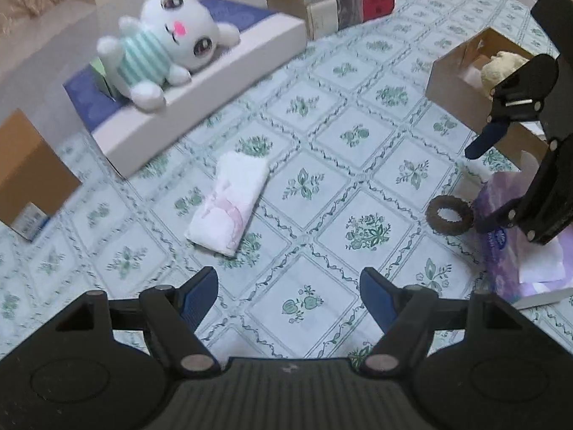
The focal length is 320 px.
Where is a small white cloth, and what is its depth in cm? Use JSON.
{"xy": [219, 221], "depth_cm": 31.0}
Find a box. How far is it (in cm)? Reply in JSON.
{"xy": [25, 183], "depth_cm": 29.6}
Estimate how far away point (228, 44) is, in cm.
41.0
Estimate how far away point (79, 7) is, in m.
0.87
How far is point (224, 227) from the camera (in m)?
0.31
